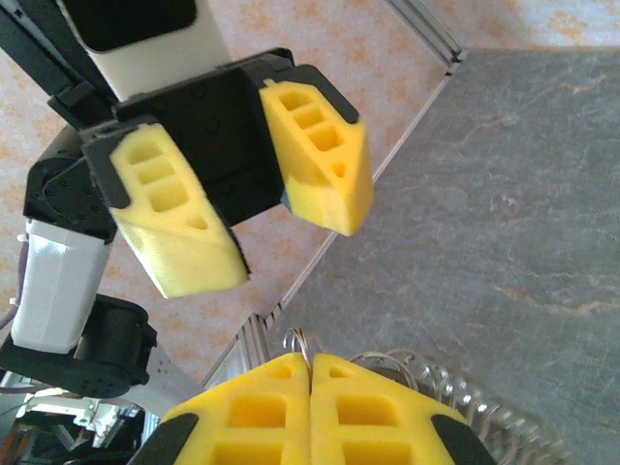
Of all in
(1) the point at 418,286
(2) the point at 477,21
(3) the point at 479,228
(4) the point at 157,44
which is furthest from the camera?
(2) the point at 477,21

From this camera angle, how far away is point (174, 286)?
0.112 meters

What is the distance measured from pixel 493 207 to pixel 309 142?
1.482 feet

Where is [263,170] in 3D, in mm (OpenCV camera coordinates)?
(-22, -26, 169)

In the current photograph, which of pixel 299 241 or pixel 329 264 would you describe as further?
pixel 299 241

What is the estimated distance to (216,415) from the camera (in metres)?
0.064

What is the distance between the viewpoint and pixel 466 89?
656 mm

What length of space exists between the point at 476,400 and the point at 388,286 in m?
0.216

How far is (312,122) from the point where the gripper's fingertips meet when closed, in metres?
0.080

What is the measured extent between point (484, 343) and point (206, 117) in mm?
404

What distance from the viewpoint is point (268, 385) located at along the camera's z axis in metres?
0.073

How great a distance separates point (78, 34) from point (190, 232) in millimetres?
78

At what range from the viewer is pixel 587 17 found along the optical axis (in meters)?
0.461

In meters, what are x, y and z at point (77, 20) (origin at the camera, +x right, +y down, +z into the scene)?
(-0.074, -0.065, 0.118)

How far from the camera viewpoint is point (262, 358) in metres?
0.782

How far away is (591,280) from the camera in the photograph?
0.370m

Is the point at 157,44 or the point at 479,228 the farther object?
the point at 479,228

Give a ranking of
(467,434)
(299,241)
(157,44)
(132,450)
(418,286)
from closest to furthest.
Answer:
(467,434)
(157,44)
(418,286)
(299,241)
(132,450)

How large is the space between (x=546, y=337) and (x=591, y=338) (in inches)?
1.53

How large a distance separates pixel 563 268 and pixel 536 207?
0.088 meters

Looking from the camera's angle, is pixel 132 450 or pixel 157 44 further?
pixel 132 450

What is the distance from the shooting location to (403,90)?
0.785m

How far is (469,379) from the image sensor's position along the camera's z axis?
0.423 m

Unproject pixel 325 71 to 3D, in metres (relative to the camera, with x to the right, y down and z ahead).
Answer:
(0.021, -0.304, 0.725)

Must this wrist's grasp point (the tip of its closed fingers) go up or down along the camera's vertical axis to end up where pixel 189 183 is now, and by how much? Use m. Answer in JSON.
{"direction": "up", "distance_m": 0.048}

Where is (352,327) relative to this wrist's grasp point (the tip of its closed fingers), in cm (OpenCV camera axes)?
(6.2, 12.5, 52.3)

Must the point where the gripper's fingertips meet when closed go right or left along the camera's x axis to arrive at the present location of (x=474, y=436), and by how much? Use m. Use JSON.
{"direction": "right", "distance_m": 0.024}
